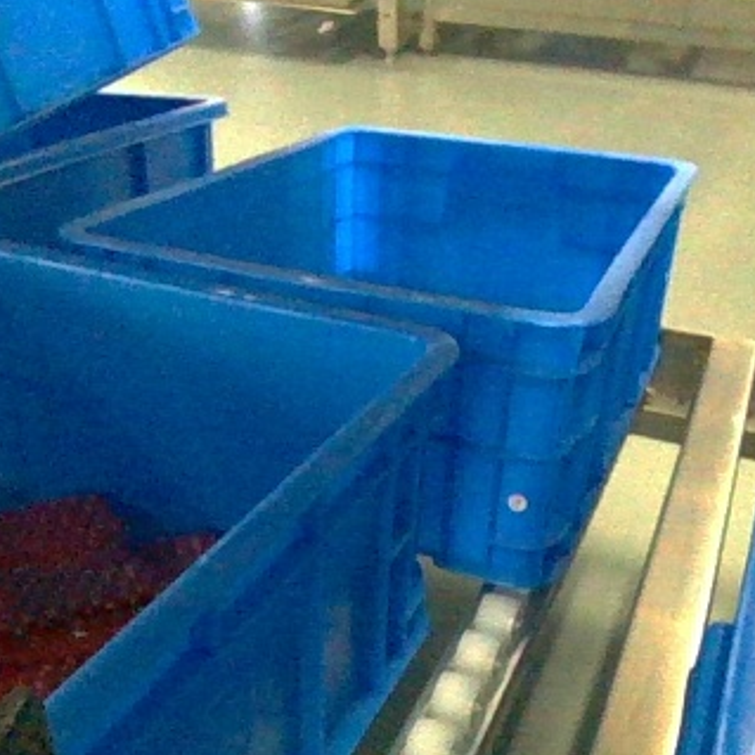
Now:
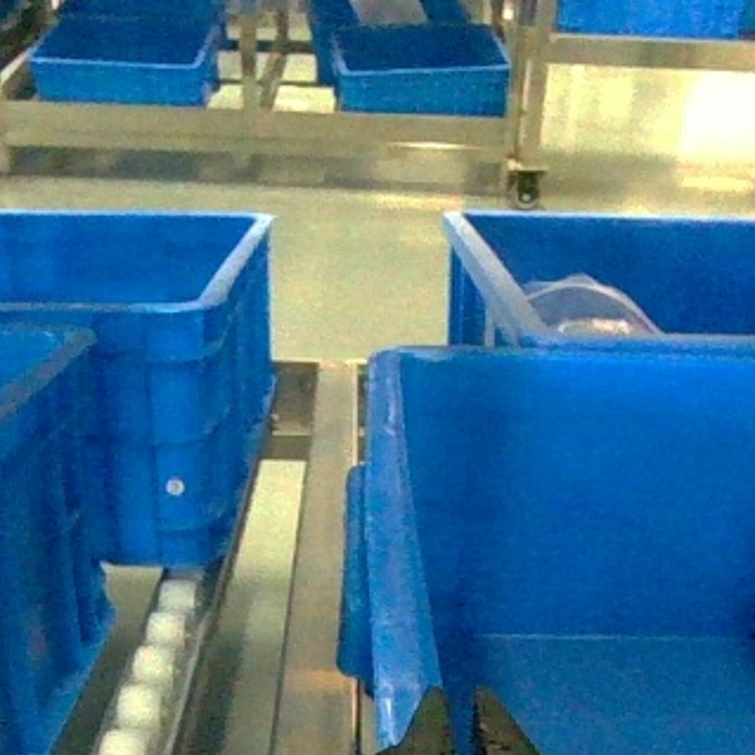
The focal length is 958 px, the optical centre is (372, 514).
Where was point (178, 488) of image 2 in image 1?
[520, 505]
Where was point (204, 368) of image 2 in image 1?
[575, 383]
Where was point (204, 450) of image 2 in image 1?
[557, 468]
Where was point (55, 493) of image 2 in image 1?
[384, 524]
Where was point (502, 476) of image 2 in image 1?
out of view
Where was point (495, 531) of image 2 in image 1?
out of view
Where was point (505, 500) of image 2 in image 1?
out of view
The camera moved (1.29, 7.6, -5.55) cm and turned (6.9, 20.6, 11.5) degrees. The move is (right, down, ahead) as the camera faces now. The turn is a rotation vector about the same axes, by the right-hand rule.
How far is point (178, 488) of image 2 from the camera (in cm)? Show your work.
In image 1: (520, 505)
Lens distortion: small
Corrected for the turn = (520, 505) rotated by (-6.9, -20.6, -11.5) degrees = (180, 627)
Disparity in y = 627 - 488 = 139 px
Pixels from centre = 627 - 514 = 113 px
Depth = (focal length * move down - pixels from centre * move ahead) / disparity = (958 * 7.6 - 113 * (-5.55)) / 139 = (7280.8 - (-627.15)) / 139 = 7907.95 / 139 = 56.9 cm
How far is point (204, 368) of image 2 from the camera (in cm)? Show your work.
In image 1: (575, 383)
Lens distortion: small
Corrected for the turn = (575, 383) rotated by (-6.9, -20.6, -11.5) degrees = (210, 498)
Disparity in y = 498 - 368 = 130 px
Pixels from centre = 498 - 514 = -16 px
Depth = (focal length * move down - pixels from centre * move ahead) / disparity = (958 * 7.6 - (-16) * (-5.55)) / 130 = (7280.8 - 88.8) / 130 = 7192 / 130 = 55.3 cm
